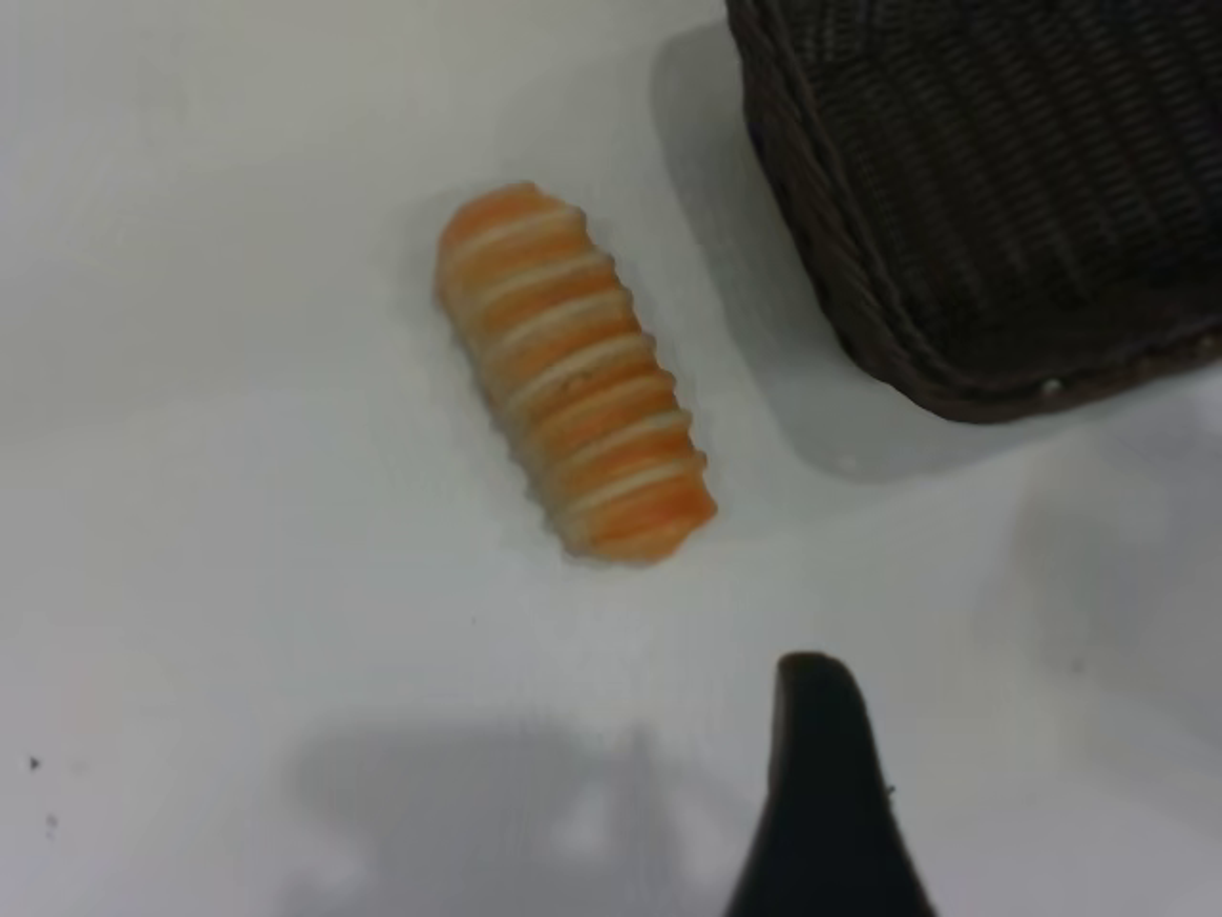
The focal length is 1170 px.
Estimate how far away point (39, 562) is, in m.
0.416
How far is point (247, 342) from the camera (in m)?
0.442
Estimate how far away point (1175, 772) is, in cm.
44.2
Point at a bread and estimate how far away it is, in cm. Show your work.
Position in the image: (573, 396)
Edge pixels: (482, 194), (663, 557)
Span in the image = sqrt((663 - 482)**2 + (557 - 194)**2) = 406 px
Actual span ~ 14.9 cm
Depth = focal length * actual span / span in the image = 1170 * 14.9 / 406 = 42.9 cm
